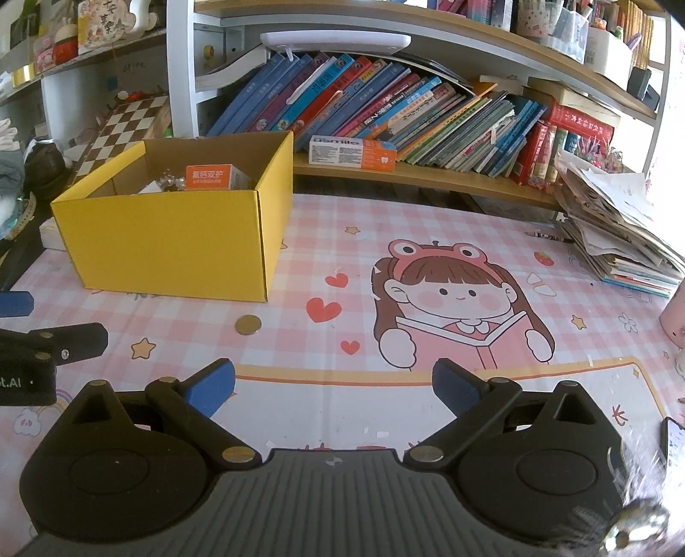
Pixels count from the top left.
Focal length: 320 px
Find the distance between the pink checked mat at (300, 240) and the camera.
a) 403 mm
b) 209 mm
a
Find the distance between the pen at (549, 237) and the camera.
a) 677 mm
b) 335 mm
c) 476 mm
c
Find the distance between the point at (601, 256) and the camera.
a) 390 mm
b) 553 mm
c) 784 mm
a
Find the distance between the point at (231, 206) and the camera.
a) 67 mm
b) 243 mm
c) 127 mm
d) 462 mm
b
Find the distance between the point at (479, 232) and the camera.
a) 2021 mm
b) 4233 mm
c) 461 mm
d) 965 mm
c
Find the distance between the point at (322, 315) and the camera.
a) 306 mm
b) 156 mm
a
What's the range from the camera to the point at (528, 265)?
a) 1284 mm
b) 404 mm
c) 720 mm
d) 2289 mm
b
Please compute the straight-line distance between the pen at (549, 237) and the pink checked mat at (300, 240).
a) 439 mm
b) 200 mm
a
